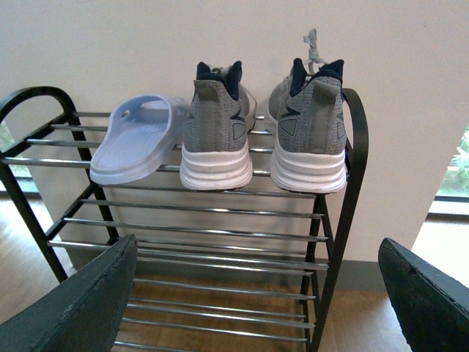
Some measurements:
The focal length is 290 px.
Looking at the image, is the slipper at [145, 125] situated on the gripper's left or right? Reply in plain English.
The slipper at [145, 125] lies to the gripper's left.
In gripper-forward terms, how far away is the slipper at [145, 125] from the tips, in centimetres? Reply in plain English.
Depth-wise, along the approach, the slipper at [145, 125] lies in front of the fingers by 35.3 centimetres.
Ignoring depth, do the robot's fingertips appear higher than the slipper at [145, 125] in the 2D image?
No.
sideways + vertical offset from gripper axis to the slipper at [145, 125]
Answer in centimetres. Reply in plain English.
Aligning the claw with the slipper at [145, 125] in the end effector's frame takes 14.6 centimetres to the left and 8.2 centimetres down.
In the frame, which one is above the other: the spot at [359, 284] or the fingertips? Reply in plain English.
In the frame, the fingertips are above the spot at [359, 284].
